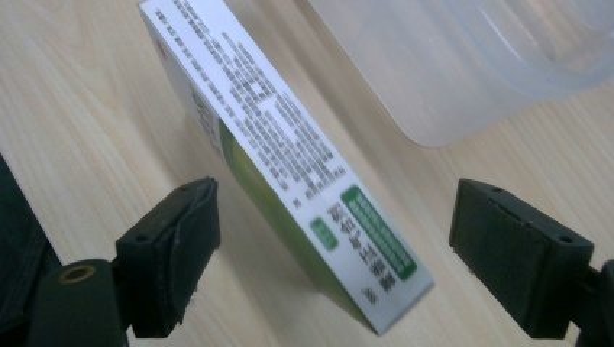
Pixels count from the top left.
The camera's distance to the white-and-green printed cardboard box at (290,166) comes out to 10.6 cm.
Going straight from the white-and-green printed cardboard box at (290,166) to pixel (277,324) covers 11.9 cm.
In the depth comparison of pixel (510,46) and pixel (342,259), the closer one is pixel (342,259).
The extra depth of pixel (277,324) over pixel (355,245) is 7.9 cm.
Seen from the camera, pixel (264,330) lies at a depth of 18.1 cm.
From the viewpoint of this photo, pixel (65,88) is 18.9 cm away.
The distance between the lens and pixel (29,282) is 18.9 cm.
